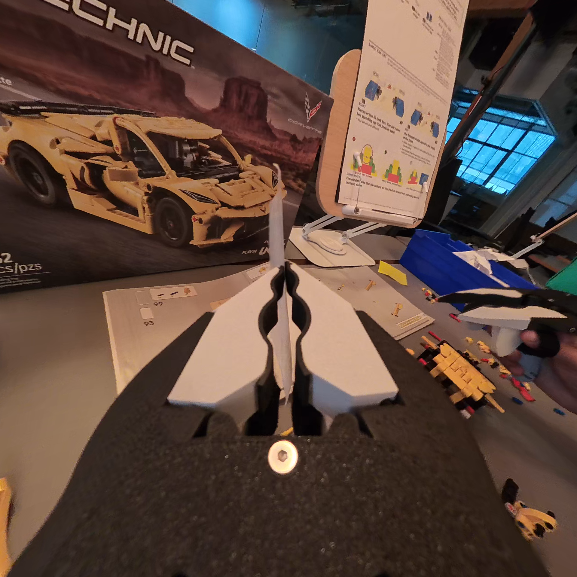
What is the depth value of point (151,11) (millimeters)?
190 mm.
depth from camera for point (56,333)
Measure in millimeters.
224 mm.
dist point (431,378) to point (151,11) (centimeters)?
30.9 cm.
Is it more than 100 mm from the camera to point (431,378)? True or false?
False.
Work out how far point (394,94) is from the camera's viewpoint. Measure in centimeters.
41.7 cm.
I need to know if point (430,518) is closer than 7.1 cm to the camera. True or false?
True.
